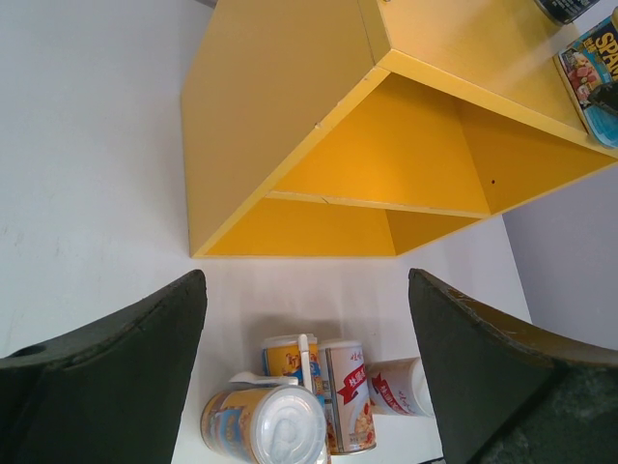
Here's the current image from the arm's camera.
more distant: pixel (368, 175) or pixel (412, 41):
Pixel (368, 175)
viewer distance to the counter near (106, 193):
42.4 centimetres
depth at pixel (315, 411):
31.3 centimetres
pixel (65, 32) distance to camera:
46.5 centimetres
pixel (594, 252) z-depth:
76.6 centimetres
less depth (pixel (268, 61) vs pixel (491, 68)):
Pixel (491, 68)
